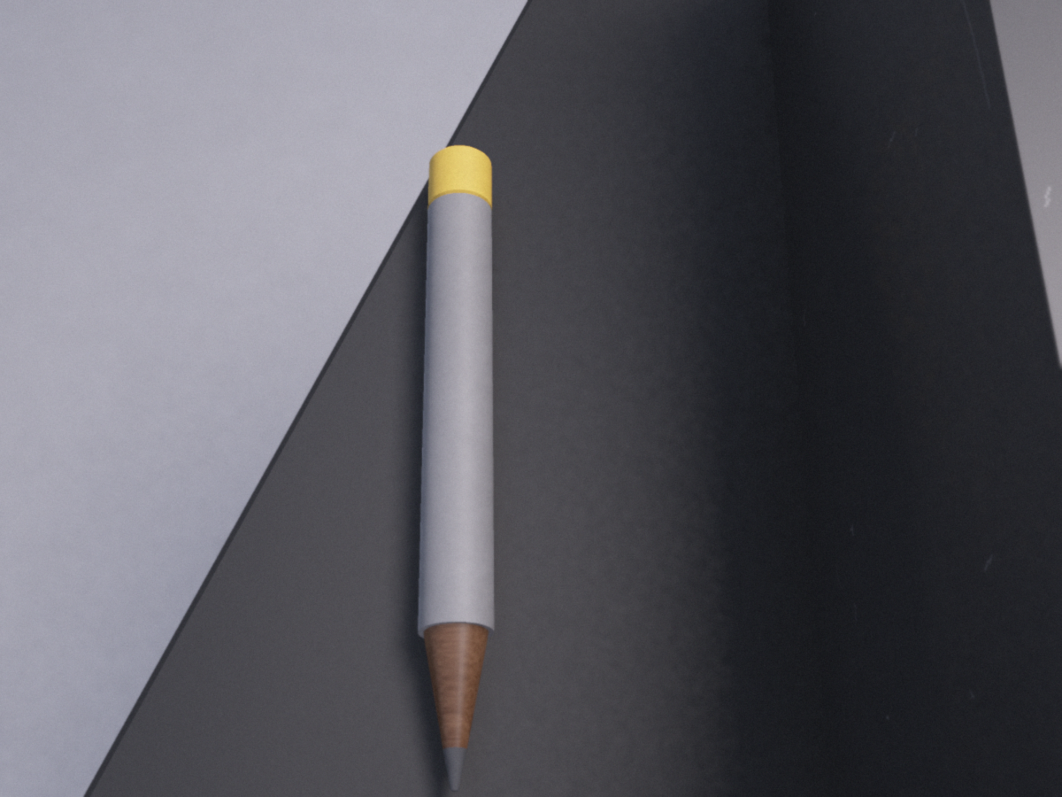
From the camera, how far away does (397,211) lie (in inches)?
46.33

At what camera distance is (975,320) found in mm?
166

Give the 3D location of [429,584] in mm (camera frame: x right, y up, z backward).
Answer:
(-20, -37, -236)

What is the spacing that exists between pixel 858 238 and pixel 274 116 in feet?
3.551

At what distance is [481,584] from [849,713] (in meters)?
0.073

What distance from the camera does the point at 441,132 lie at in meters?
1.223

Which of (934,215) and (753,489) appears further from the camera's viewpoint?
(753,489)

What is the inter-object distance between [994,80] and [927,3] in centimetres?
3.6

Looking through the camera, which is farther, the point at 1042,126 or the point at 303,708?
the point at 303,708

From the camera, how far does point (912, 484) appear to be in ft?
0.623

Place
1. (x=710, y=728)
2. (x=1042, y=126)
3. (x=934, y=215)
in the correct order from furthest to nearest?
(x=710, y=728) > (x=934, y=215) > (x=1042, y=126)

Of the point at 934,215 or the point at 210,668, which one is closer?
the point at 934,215

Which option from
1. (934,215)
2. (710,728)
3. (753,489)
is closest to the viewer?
(934,215)

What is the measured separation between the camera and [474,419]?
25.2cm

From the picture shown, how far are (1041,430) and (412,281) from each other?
0.556 feet

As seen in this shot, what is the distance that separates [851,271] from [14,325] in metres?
1.030

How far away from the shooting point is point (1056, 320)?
0.465 feet

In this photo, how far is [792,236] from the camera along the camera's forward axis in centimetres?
28.5

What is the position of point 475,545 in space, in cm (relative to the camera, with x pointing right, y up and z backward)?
(-1.1, -2.9, -23.9)

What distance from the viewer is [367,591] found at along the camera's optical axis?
0.249 m

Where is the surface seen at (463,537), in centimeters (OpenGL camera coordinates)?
(-1.3, -2.8, -23.9)

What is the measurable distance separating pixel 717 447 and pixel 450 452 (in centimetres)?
6.1

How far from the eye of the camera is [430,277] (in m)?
0.271
